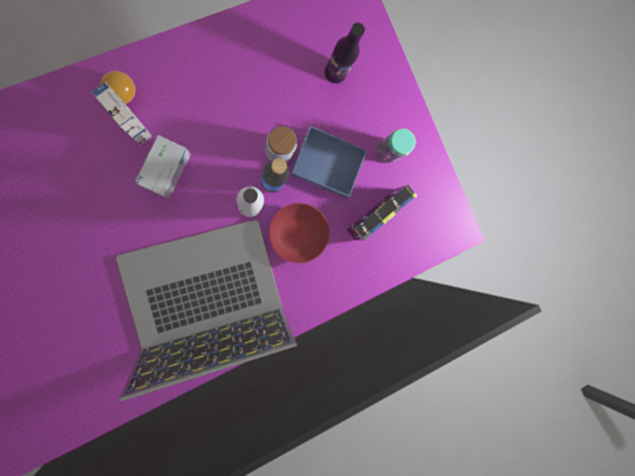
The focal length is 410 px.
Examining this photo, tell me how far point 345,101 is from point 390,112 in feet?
0.422

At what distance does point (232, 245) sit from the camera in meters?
1.043

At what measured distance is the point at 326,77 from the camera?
109.3cm

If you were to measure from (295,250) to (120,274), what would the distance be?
1.416 ft

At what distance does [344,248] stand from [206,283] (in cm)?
37.0

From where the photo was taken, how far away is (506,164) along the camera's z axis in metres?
2.106

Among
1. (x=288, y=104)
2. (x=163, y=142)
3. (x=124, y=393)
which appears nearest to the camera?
(x=124, y=393)

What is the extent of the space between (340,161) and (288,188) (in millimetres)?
161

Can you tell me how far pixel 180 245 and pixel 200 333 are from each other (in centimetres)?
22.5

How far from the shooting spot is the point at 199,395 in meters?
1.610

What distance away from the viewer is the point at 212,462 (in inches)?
40.86

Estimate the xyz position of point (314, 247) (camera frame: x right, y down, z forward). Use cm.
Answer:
(-0.9, 2.5, 107.7)

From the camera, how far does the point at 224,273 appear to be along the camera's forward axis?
3.405ft

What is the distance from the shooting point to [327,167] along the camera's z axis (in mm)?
1096

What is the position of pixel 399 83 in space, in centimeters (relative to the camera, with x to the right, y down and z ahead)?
(22.7, -42.7, 113.5)

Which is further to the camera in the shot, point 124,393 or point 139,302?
point 139,302

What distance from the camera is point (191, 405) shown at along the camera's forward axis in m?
1.537

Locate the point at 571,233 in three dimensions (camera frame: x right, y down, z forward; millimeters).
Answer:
(1347, -24, 2169)

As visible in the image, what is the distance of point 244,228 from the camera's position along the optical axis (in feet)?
3.439

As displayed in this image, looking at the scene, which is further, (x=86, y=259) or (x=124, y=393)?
(x=86, y=259)

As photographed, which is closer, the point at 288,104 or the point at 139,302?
the point at 139,302

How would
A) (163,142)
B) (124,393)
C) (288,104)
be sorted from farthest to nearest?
1. (288,104)
2. (163,142)
3. (124,393)

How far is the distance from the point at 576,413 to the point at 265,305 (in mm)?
2016
